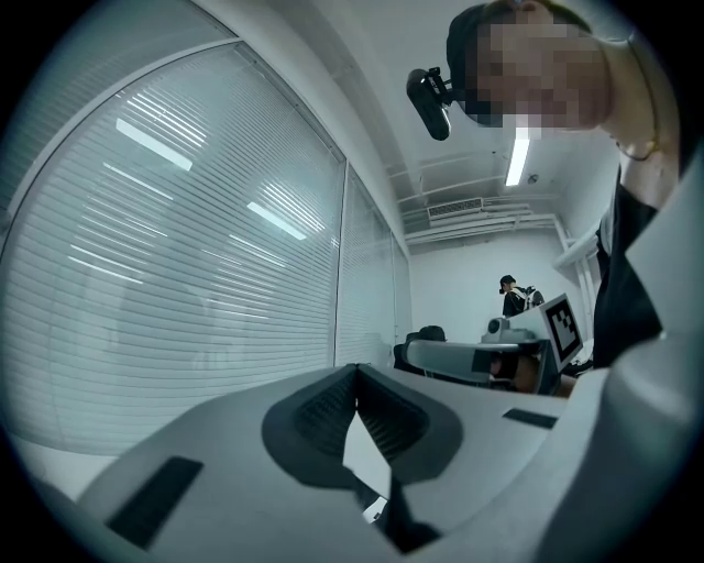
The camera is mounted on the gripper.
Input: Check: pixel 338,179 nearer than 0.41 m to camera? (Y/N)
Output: N
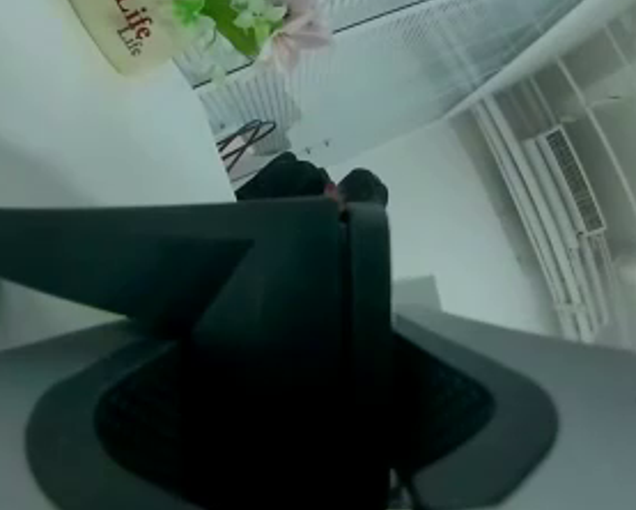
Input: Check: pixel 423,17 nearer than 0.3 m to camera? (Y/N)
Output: N
